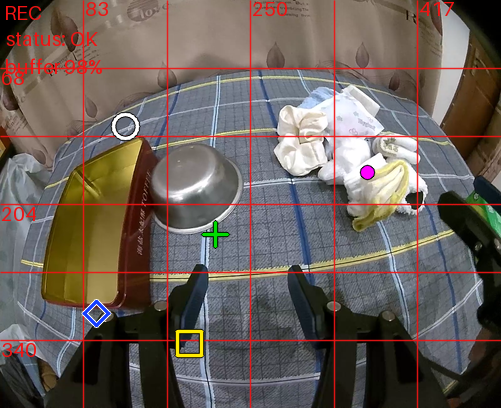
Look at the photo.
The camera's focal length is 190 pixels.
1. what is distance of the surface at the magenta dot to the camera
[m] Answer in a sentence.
It's roughly 0.153 m from the lens.
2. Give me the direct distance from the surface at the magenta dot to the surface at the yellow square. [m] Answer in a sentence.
They're about 0.233 m apart.
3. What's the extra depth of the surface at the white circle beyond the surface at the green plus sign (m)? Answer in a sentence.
That's about 0.148 m.
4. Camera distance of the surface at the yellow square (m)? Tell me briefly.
Depth: 0.146 m.
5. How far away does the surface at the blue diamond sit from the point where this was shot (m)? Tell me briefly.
Roughly 0.163 m from the viewpoint.
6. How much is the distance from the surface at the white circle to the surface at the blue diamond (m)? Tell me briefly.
~0.396 m
